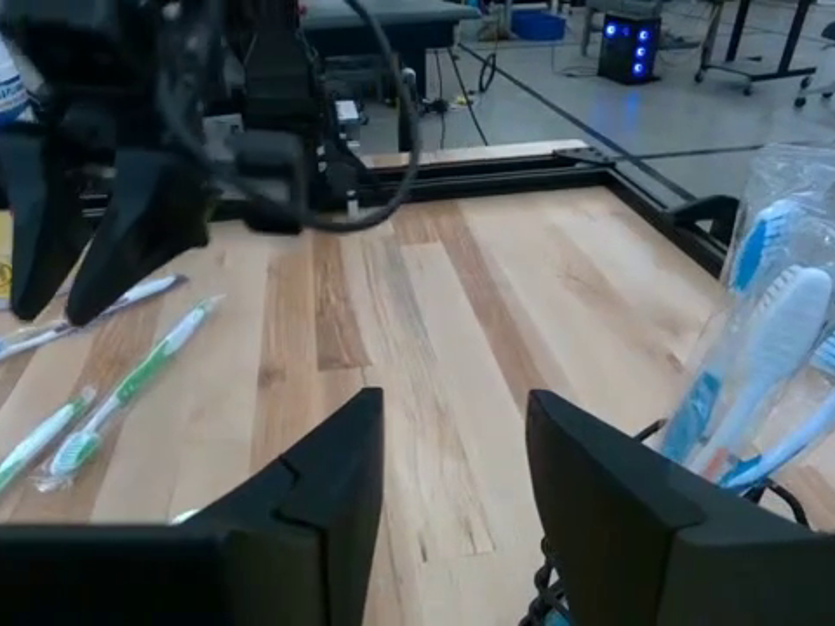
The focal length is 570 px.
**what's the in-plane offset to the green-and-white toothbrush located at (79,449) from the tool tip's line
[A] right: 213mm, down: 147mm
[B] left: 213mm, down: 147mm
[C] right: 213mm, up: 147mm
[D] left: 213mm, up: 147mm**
[B] left: 213mm, down: 147mm

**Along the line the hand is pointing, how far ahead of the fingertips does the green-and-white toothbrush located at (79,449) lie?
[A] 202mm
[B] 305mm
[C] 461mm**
[A] 202mm

